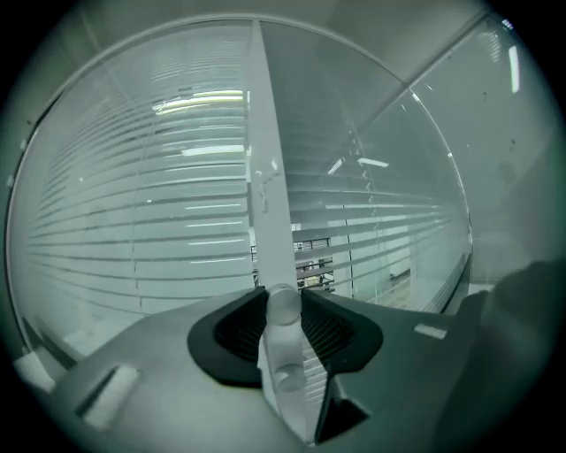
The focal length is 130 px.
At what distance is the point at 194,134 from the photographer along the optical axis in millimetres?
130

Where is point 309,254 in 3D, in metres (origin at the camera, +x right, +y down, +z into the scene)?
(0.030, 0.034, 0.147)

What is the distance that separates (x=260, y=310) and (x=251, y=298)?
1.9 cm

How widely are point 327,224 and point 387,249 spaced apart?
0.403 feet

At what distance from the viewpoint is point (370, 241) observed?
0.173 meters

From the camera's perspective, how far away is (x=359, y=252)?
164 millimetres

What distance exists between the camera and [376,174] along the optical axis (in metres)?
0.201

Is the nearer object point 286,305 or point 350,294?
point 286,305

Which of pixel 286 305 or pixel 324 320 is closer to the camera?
pixel 324 320

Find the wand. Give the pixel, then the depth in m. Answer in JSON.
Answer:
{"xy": [284, 306], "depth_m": 0.096}

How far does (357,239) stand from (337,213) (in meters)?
0.046

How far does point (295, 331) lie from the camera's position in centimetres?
9.8

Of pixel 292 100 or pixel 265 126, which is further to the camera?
pixel 292 100

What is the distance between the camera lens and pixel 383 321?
4.1cm

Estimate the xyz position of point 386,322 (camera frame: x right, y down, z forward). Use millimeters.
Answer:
(43, 41, 40)

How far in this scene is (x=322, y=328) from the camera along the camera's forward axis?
7.0cm

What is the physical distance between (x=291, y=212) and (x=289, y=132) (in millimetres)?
118

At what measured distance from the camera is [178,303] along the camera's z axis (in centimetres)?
11.3
